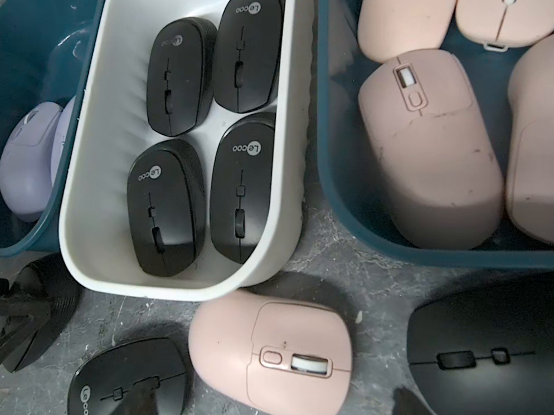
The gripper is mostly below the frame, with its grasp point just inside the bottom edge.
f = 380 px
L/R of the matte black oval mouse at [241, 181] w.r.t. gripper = Left
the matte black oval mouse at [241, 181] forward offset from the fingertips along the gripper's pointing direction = 151 millimeters
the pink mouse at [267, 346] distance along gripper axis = 83 millimeters
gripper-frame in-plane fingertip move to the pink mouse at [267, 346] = 5 millimeters left / 73 millimeters down
